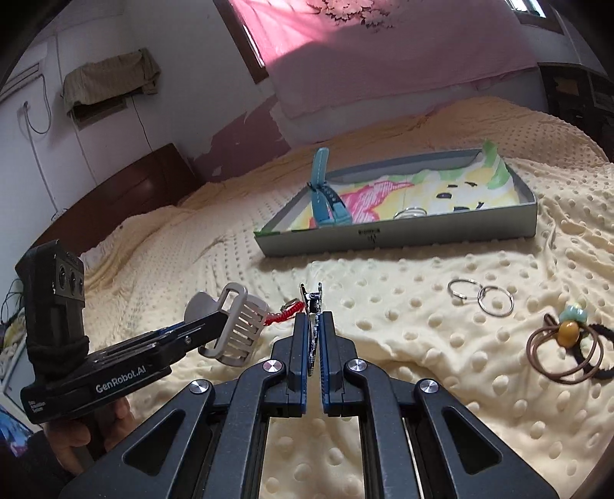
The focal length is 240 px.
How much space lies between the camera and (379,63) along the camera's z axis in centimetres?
74.1

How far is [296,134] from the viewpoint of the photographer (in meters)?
1.166

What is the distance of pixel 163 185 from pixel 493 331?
1.776 metres

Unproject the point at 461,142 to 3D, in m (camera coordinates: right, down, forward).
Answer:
(0.422, -0.323, 0.493)

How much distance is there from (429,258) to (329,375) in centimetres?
15.9

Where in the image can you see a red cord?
(284, 317)

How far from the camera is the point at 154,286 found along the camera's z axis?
1.345 feet

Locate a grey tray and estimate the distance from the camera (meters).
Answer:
[403,236], 0.217 meters

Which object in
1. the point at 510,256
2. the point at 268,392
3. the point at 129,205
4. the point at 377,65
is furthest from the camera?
the point at 129,205

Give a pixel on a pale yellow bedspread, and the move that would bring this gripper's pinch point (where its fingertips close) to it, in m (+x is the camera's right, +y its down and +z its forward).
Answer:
(422, 346), offset (0.069, 0.017, -0.003)

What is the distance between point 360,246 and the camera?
24.6 centimetres

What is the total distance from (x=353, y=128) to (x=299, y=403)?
1199 mm

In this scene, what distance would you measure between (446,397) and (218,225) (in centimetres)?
60.1

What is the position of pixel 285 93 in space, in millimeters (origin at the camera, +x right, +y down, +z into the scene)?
(-124, -862, 1003)

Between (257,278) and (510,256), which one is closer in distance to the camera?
(510,256)

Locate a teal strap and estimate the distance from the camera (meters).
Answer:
(321, 192), 0.280 meters

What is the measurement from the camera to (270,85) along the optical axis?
100.9cm

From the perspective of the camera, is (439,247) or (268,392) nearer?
(268,392)

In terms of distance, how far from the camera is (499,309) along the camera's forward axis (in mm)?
114

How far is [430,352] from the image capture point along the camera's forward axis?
12.0cm

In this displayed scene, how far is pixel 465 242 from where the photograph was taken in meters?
0.187
